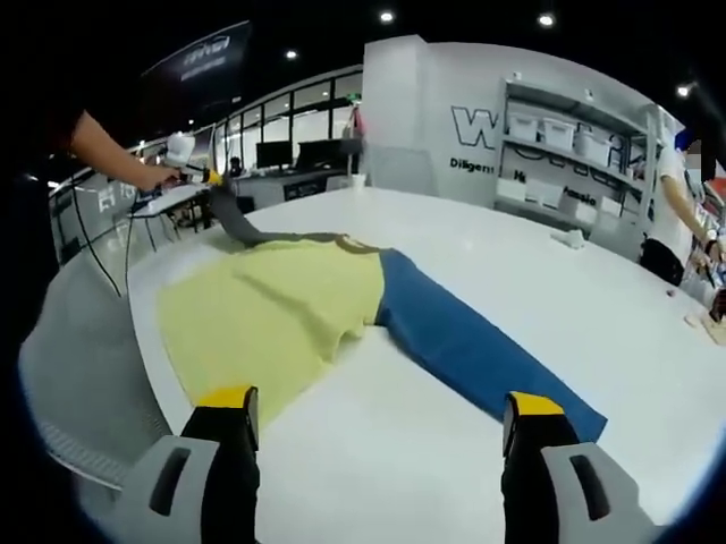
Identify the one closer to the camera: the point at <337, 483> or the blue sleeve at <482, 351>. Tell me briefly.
The point at <337, 483> is the nearer one.

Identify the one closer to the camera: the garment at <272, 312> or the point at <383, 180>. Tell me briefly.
The garment at <272, 312> is the nearer one.

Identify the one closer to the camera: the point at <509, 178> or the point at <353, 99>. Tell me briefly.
The point at <509, 178> is the nearer one.

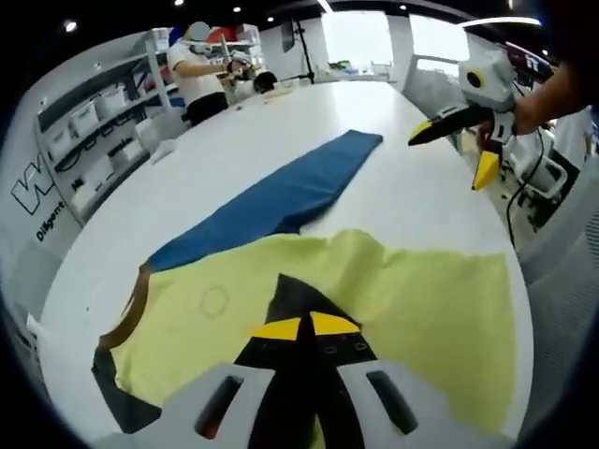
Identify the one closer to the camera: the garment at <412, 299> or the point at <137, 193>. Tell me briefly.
The garment at <412, 299> is the nearer one.

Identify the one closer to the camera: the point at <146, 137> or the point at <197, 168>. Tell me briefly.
The point at <197, 168> is the nearer one.

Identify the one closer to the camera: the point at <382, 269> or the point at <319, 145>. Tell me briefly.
The point at <382, 269> is the nearer one.

